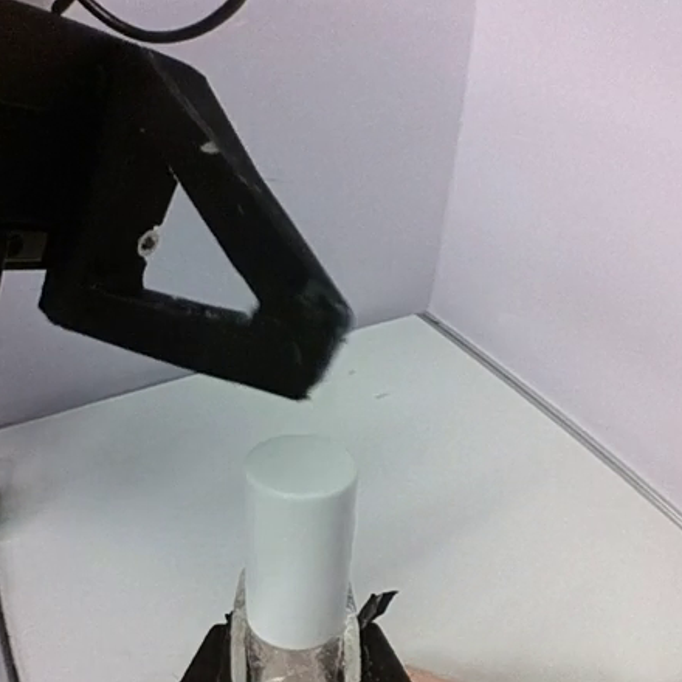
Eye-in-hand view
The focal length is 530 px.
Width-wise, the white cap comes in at 1.4 centimetres.
